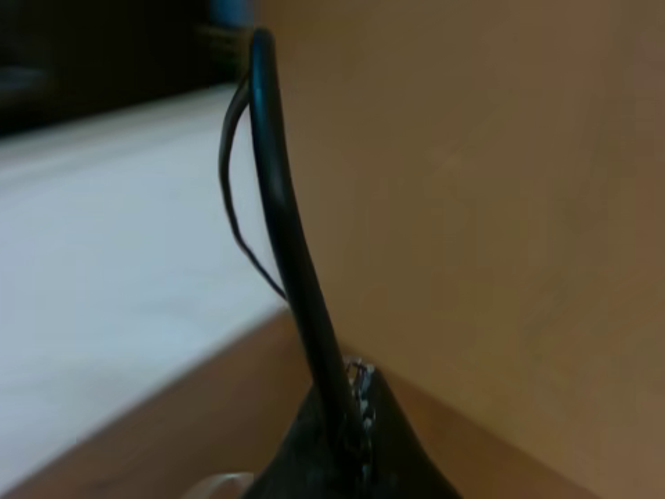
The distance between the camera and the spot at (x=78, y=404) comes out to 58.5 centimetres.
Depth-wise, of the spot at (x=302, y=100) and the spot at (x=219, y=183), the nearer is the spot at (x=302, y=100).
Between the spot at (x=122, y=409) and the spot at (x=117, y=125), the more distant from the lens is the spot at (x=122, y=409).
